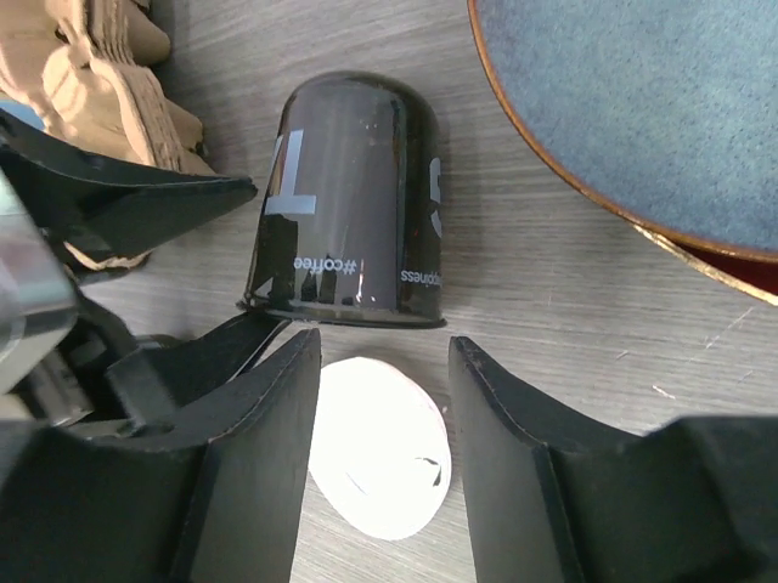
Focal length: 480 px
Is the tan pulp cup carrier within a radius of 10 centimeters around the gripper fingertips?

nope

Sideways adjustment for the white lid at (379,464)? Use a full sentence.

Measured sideways from the fingers, the position of the white lid at (379,464) is 0.3 centimeters left.

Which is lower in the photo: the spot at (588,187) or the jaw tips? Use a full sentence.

In the photo, the jaw tips appear lower than the spot at (588,187).

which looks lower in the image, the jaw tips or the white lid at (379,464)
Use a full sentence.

In the image, the white lid at (379,464) appears lower than the jaw tips.

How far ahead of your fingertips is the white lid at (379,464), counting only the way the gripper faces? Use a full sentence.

The along-axis distance from the fingertips to the white lid at (379,464) works out to 1.1 centimeters.

